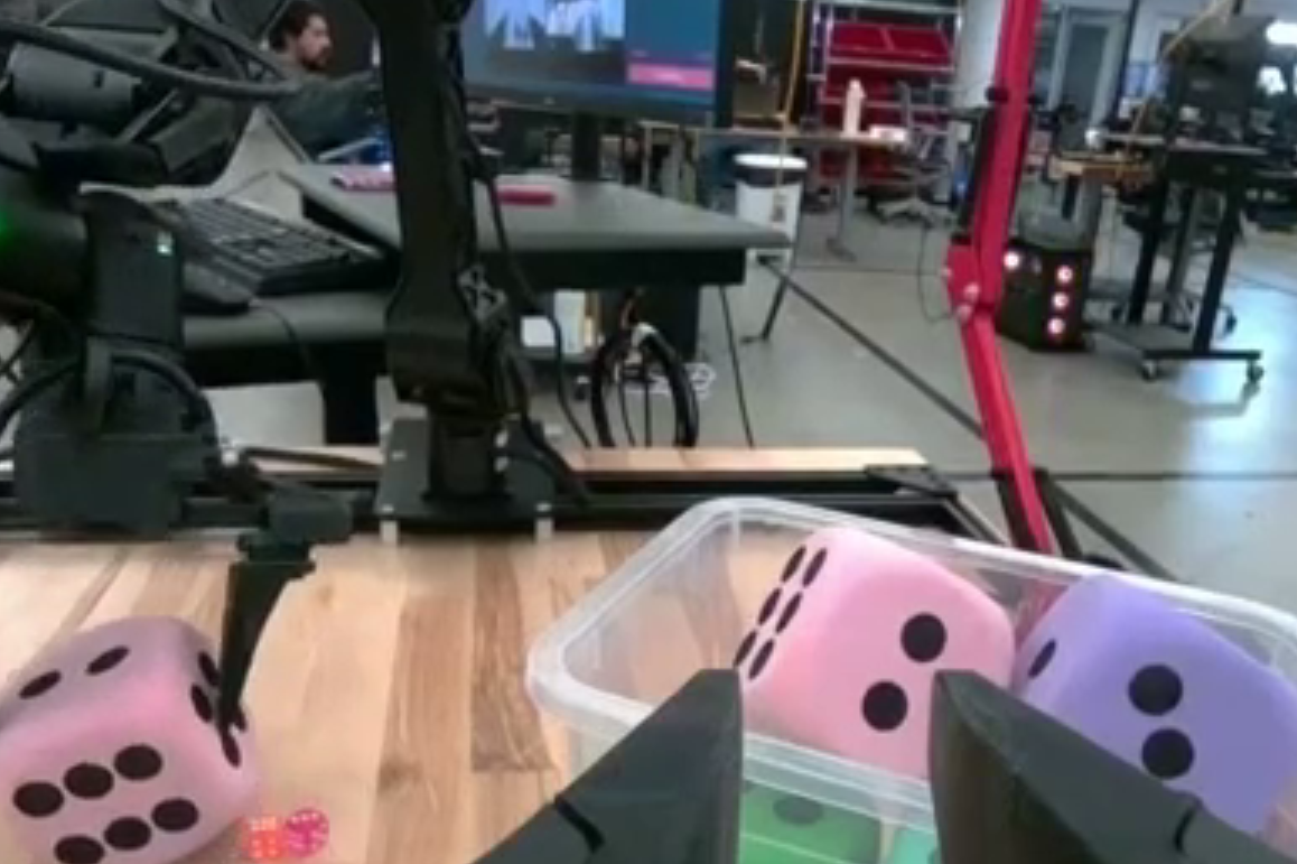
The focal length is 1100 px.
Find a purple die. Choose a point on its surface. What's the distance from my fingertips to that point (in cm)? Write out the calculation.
Where the fingertips would meet: at (840, 713), depth ≈ 10.9 cm
Purple die: at (1130, 670), depth ≈ 35.5 cm
Ahead = object depth - fingertip depth = 35.5 - 10.9 = 24.6 cm
Right of the fingertips ≈ 11.8 cm
Down from the fingertips ≈ 2.8 cm
Straight-line distance = √(ahead² + right² + down²) = √(24.6² + 11.8² + 2.8²) = 27.4 cm
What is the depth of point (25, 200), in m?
0.39
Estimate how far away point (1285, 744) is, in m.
0.35
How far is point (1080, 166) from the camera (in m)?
4.78
